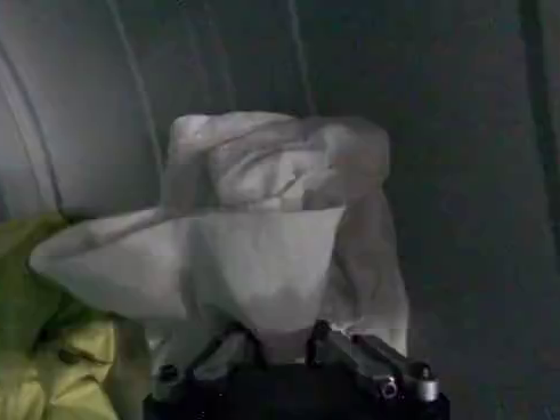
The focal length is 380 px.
**How far does the spot at pixel column 473, row 274 lie from the point of view of this shot?**
Around 20.3 cm.

**I'm trying to tell which is farther from the camera, the ribbed drum wall at pixel column 488, row 171 or the spot at pixel column 131, row 80.**
The spot at pixel column 131, row 80 is deeper.

**Say the depth of the spot at pixel column 311, row 78.**
20.8 cm from the camera.

**Determine whether the spot at pixel column 501, row 86 is positioned farther from the camera than the spot at pixel column 414, row 300. (yes/no)**
no

**What's the depth to the spot at pixel column 185, row 96?**
Its depth is about 23.1 cm.

